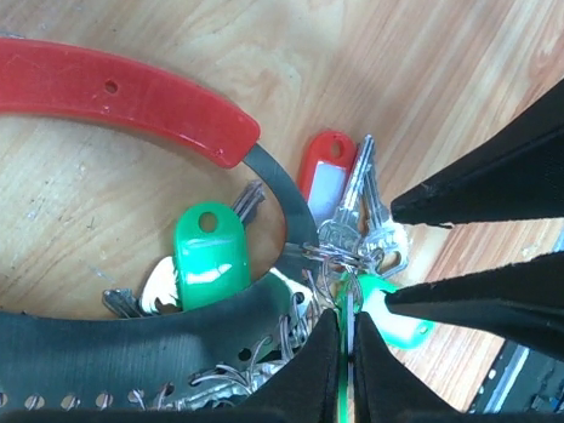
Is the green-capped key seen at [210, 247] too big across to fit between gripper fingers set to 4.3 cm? No
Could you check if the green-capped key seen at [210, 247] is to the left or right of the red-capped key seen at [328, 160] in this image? left
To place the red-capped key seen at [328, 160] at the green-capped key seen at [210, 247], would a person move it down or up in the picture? down
